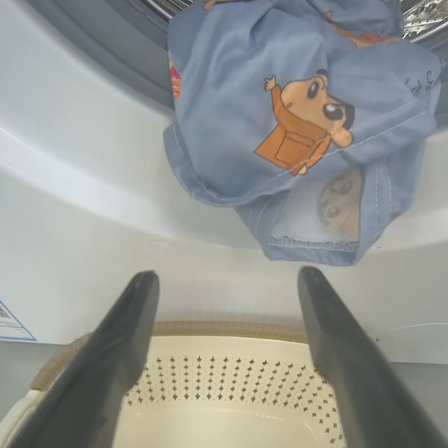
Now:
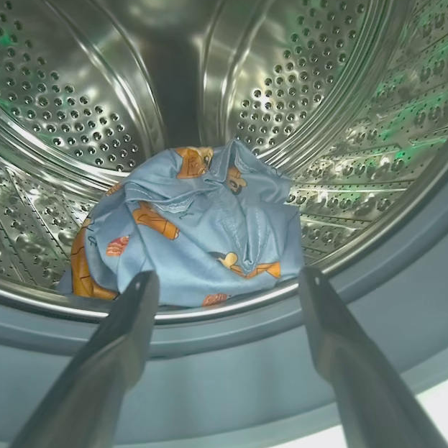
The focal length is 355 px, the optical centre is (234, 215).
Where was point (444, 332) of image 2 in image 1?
out of view
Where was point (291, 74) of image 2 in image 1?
out of view
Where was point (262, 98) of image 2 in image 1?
out of view
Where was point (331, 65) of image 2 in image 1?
out of view
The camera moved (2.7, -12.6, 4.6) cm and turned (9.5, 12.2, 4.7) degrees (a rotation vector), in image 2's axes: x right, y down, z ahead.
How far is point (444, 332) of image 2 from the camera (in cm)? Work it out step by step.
Match in image 1: out of view, so can't triangulate
Depth ≈ 14.6 cm
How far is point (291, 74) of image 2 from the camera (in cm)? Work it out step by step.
Match in image 1: out of view, so can't triangulate
Depth ≈ 43.5 cm
